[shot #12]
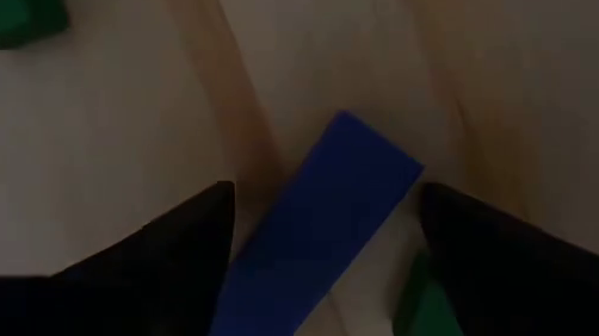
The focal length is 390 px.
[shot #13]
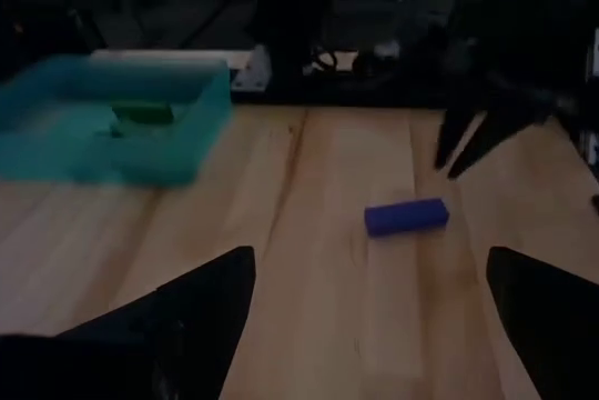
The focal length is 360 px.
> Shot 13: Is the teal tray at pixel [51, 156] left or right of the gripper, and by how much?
Left: 13 inches.
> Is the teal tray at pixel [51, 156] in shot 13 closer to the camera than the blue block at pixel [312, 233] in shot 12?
Nope.
